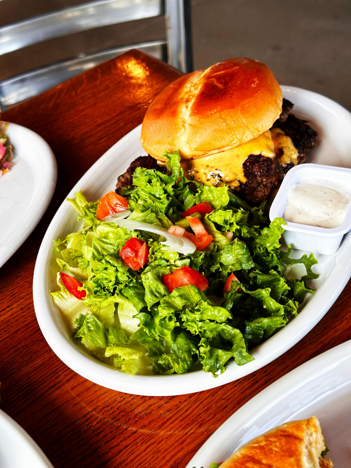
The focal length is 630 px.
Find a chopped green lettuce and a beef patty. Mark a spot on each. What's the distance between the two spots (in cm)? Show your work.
Chopped green lettuce: at (188, 310), depth ≈ 42.2 cm
Beef patty: at (253, 164), depth ≈ 50.8 cm
Gap in the image plane ≈ 11.9 cm
Depth gap = 50.8 - 42.2 = 8.6 cm
Straight-line distance = √(gap in the image plane² + depth gap²) = √(11.9² + 8.6²) = 14.7 cm
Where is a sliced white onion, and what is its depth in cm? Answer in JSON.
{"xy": [151, 228], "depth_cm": 46.1}
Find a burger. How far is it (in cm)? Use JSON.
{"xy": [226, 129], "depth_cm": 49.5}
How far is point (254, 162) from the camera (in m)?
0.509
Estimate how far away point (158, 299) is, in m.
0.432
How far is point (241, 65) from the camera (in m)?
0.514
